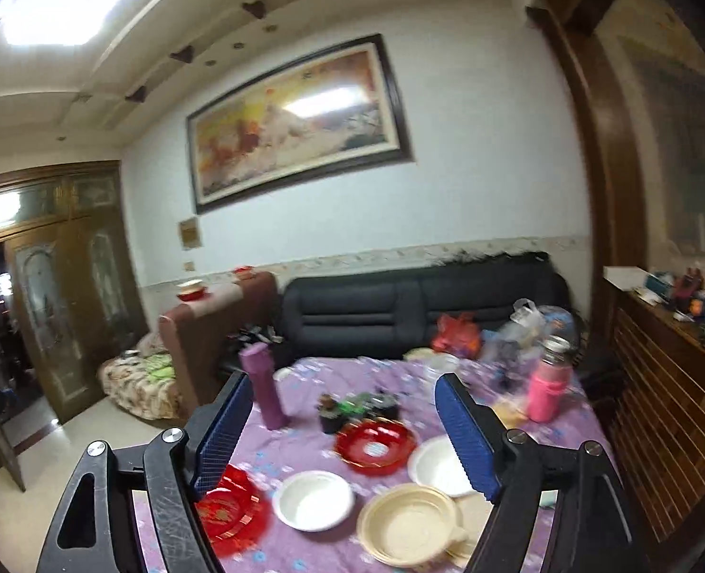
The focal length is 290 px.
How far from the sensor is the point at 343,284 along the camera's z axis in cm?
183.7

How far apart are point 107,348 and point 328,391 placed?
10.015 feet

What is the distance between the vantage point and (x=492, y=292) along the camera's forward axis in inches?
58.38

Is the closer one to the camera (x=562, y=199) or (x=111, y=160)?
(x=562, y=199)

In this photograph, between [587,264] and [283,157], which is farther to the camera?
[283,157]

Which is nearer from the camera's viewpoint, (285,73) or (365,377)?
(365,377)

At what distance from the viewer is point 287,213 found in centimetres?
204.3

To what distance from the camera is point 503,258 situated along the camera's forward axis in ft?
5.132

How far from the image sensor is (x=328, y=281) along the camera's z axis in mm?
1912

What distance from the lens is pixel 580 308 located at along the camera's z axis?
58.43 inches

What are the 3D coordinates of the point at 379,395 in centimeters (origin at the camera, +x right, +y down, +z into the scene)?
(6.3, 25.1, 64.0)

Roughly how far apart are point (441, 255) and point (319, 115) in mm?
1257

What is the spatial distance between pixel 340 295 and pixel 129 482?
175.5cm

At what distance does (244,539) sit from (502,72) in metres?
2.359

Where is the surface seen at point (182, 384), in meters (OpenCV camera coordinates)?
(-0.970, 0.556, 1.400)

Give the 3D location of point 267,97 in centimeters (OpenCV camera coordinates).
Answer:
(-64.0, -146.8, 184.2)

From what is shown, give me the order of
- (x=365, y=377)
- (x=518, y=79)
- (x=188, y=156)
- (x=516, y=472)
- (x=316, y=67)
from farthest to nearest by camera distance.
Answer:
(x=188, y=156) > (x=316, y=67) > (x=518, y=79) > (x=365, y=377) > (x=516, y=472)

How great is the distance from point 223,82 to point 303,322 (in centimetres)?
218.3

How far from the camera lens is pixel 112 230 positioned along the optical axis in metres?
2.446

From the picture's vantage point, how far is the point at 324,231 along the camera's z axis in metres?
1.990

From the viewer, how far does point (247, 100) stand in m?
1.894

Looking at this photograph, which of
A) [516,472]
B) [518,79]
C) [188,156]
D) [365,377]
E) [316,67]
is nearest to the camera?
[516,472]

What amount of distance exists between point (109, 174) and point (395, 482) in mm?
3847
